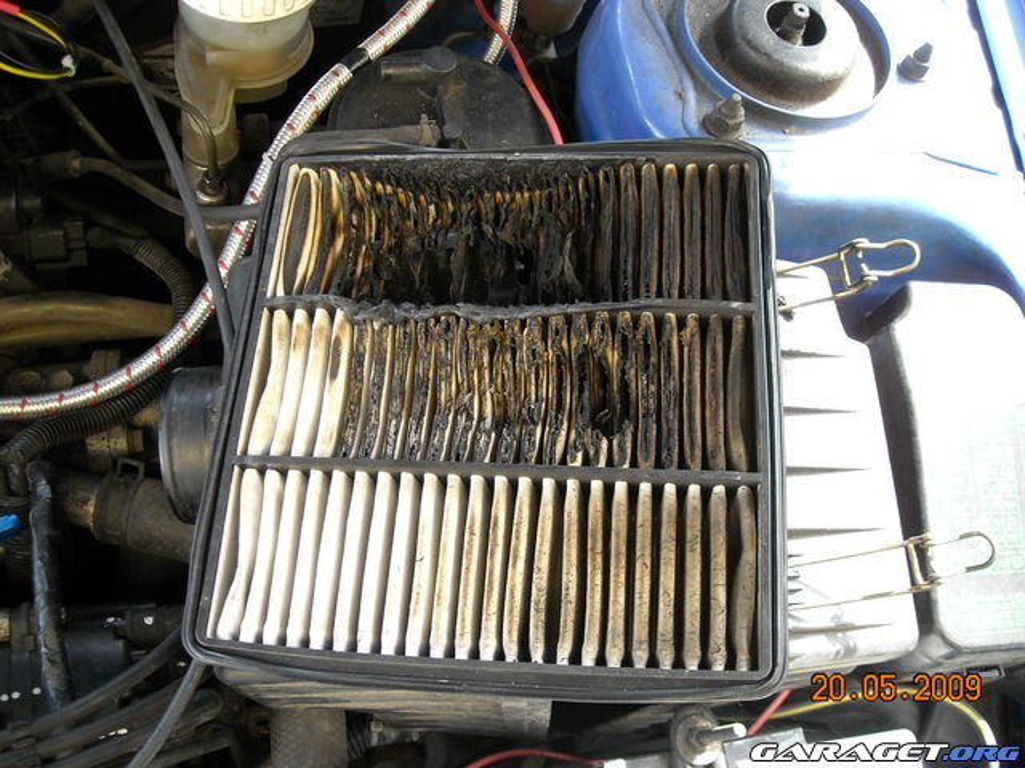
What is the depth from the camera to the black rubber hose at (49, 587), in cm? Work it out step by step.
Edges: (35, 462), (57, 710)
Real size across the view ≈ 13.8 cm
Apparent size = √((57 - 35)² + (710 - 462)²) = 249 px
Focal length ≈ 1040 px
Depth = focal length × real size / apparent size = 1040 × 13.8 / 249 = 57.6 cm
